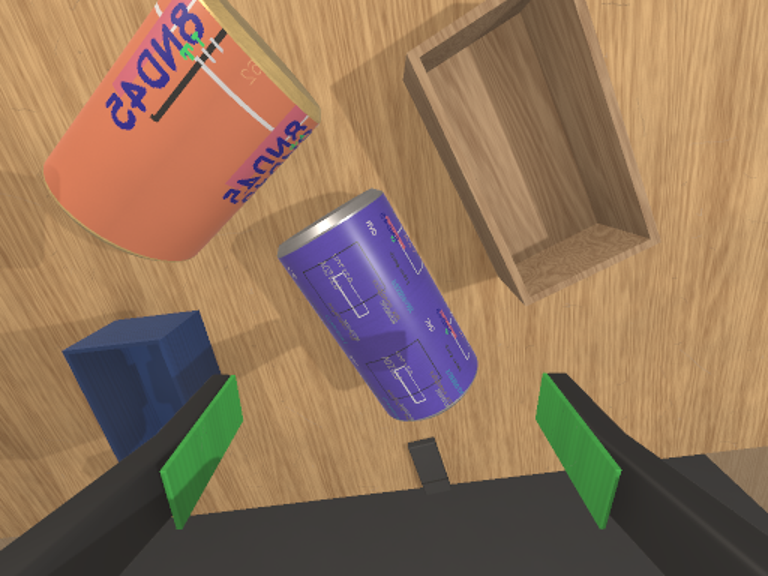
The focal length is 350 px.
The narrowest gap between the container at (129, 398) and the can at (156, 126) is 5.0 centimeters.
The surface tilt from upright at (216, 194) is 34 deg.
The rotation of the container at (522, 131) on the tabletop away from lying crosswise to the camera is 60 deg.
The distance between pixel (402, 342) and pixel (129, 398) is 21.1 centimeters.
